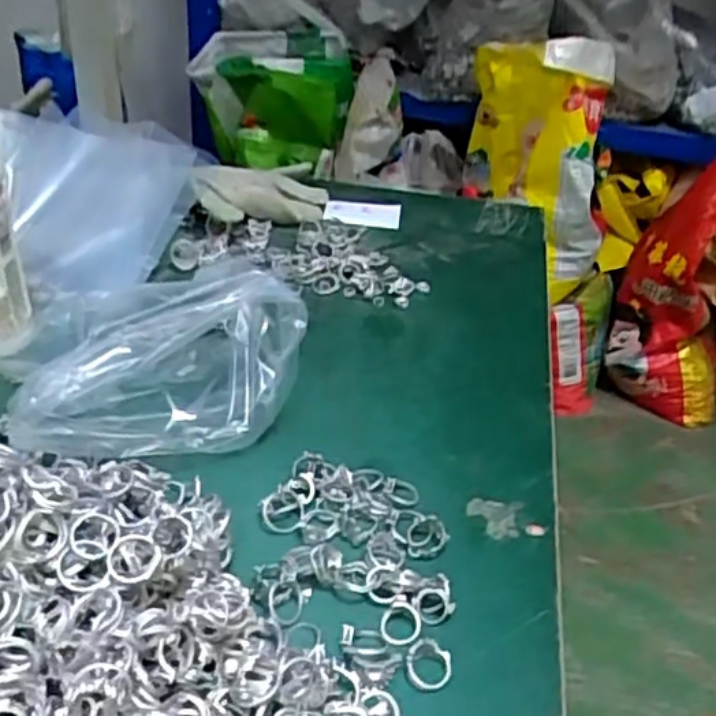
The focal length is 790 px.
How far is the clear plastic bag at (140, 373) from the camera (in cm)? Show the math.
Edges: (11, 396), (294, 383)
Real size: about 16.8 cm
Size in pixels = sqrt((294 - 11)^2 + (396 - 383)^2) = 283 px
Distance from the camera = focal length * real size / size in pixels = 790 * 16.8 / 283 = 46.9 cm
